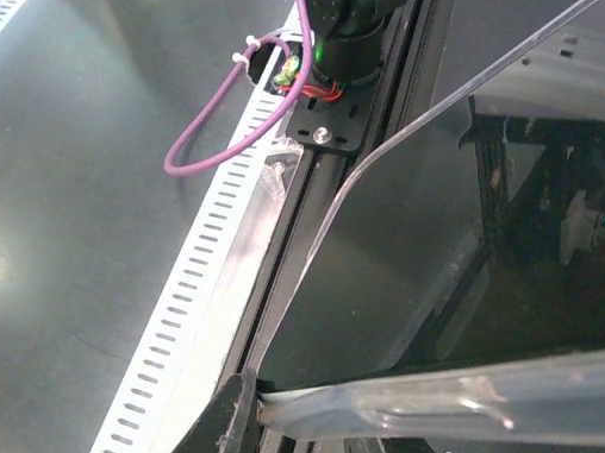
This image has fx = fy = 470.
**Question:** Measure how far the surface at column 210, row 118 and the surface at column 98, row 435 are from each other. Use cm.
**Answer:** 29.6 cm.

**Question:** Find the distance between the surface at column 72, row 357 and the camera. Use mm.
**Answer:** 355 mm.

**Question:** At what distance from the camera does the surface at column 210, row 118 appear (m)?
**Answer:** 0.461 m.

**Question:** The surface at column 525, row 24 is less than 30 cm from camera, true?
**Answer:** No.

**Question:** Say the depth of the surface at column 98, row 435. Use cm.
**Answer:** 32.7 cm.

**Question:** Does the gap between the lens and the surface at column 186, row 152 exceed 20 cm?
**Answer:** Yes.

